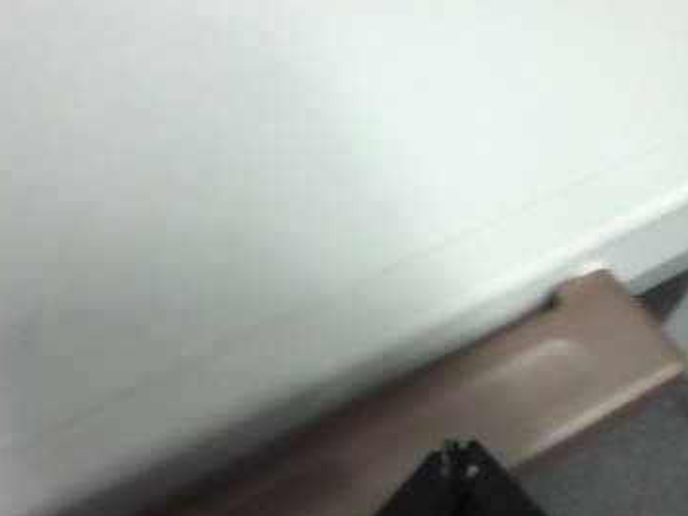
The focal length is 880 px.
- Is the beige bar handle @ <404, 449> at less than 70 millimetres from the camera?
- nope
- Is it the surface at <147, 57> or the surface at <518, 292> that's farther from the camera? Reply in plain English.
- Between the surface at <147, 57> and the surface at <518, 292>, the one lying at greater depth is the surface at <147, 57>.
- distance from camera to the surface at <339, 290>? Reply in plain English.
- The camera is separated from the surface at <339, 290> by 155 millimetres.
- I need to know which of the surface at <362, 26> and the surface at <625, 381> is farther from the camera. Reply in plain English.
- Between the surface at <362, 26> and the surface at <625, 381>, the object deeper in the scene is the surface at <362, 26>.
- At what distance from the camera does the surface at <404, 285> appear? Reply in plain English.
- The z-distance from the camera to the surface at <404, 285> is 155 millimetres.
